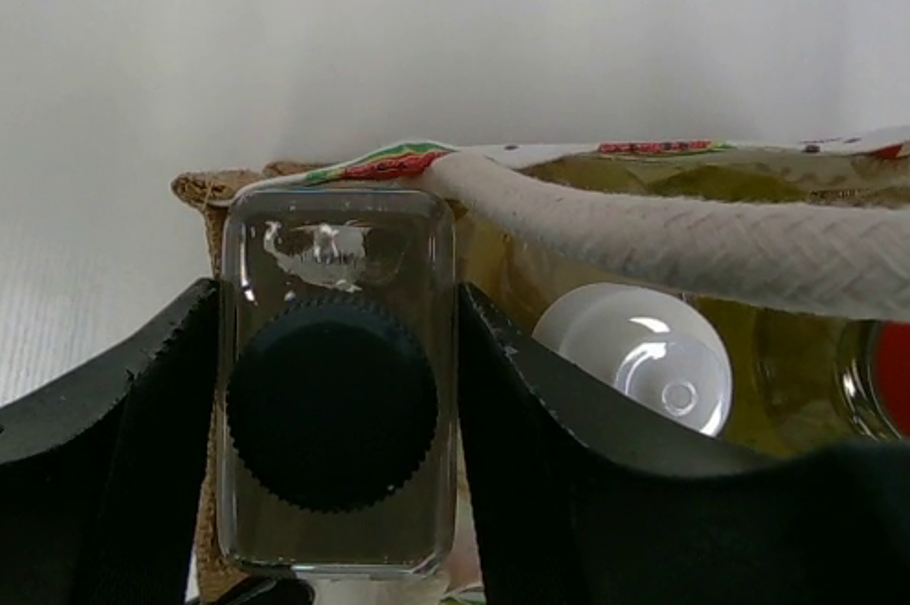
In this image, the red cap @ (907, 363) sits on the gripper's right.
The side of the gripper that the white cap @ (637, 338) is on is the right.
